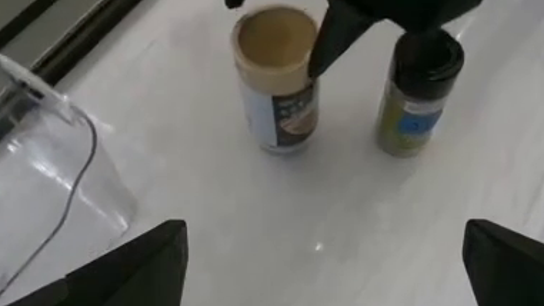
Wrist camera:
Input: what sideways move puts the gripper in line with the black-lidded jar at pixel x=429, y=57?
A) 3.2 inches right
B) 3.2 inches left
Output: A) 3.2 inches right
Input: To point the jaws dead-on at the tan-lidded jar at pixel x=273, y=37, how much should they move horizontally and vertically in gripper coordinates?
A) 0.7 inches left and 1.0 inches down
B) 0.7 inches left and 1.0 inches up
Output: B) 0.7 inches left and 1.0 inches up
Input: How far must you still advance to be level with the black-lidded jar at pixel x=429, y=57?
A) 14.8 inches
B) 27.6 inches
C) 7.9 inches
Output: C) 7.9 inches
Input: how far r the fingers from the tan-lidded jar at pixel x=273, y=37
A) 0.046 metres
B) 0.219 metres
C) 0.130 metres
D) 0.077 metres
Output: B) 0.219 metres
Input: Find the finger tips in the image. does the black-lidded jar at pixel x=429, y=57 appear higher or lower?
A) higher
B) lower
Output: A) higher
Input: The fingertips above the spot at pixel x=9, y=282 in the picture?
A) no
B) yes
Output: B) yes
